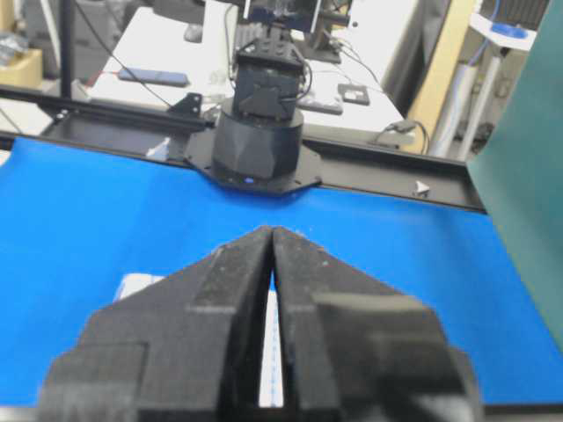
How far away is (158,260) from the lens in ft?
2.067

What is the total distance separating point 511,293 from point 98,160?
1.887 feet

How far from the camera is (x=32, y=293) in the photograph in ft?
1.826

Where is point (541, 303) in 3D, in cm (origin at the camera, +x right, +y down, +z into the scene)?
(29.8, 9.6, 64.5)

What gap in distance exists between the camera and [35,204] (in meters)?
0.684

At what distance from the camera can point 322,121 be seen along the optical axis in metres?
1.125

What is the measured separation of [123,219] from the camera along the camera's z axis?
0.688 m

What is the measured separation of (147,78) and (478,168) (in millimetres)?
665

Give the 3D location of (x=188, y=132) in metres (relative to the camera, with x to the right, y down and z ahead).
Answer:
(-0.152, -0.148, 0.971)

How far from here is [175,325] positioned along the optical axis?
77mm

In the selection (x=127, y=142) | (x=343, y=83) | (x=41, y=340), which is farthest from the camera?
(x=343, y=83)

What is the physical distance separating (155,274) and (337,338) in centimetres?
55.1

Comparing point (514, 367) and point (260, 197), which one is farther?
point (260, 197)

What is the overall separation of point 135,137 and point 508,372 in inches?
25.39

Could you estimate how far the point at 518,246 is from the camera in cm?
71.1

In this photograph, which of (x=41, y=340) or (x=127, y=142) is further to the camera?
(x=127, y=142)

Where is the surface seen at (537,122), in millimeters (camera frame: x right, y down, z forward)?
(309, -115, 678)

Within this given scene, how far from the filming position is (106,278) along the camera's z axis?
589 mm

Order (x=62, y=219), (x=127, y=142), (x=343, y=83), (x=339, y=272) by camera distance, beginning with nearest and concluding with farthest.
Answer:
1. (x=339, y=272)
2. (x=62, y=219)
3. (x=127, y=142)
4. (x=343, y=83)

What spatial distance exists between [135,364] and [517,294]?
700mm

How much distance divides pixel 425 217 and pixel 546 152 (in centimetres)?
21.2

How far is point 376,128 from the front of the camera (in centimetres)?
114.2

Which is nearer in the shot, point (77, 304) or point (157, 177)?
point (77, 304)
